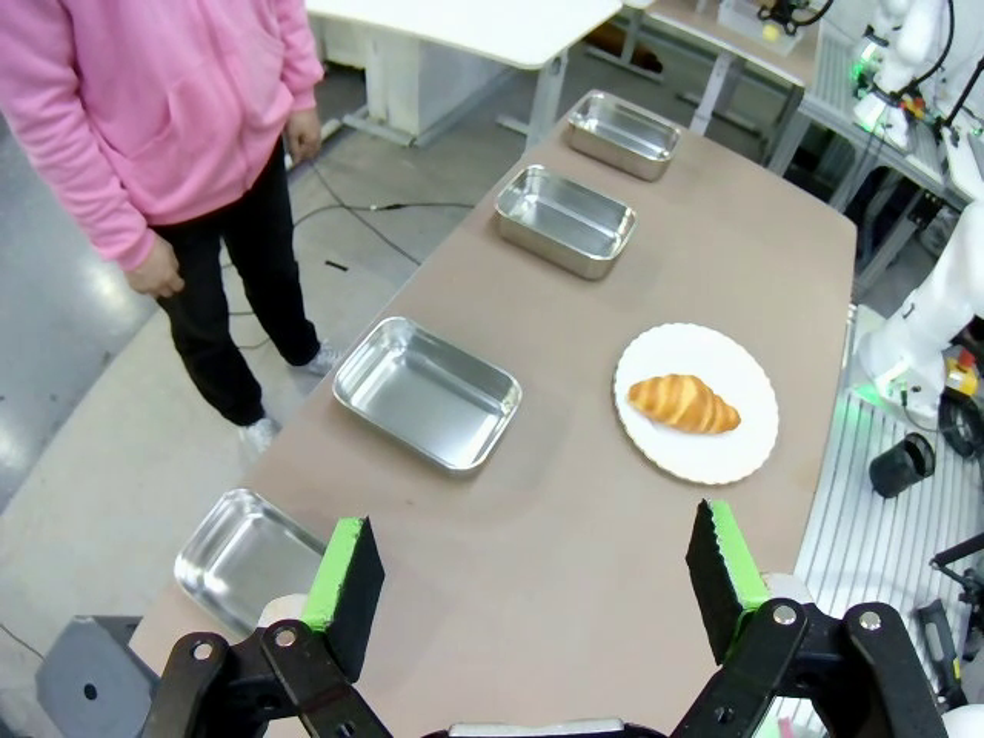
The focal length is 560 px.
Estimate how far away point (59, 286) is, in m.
1.714
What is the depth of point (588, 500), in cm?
59.8
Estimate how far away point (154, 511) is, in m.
1.394
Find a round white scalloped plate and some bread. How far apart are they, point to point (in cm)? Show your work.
Round white scalloped plate: pixel (701, 352), depth ≈ 69.9 cm
Bread: pixel (678, 400), depth ≈ 62.5 cm
Offset in the image plane ≈ 8.3 cm
Depth offset = 69.9 − 62.5 = 7.4 cm
Straight-line distance = √(offset in the image plane² + depth offset²) = √(8.3² + 7.4²) = 11.1 cm
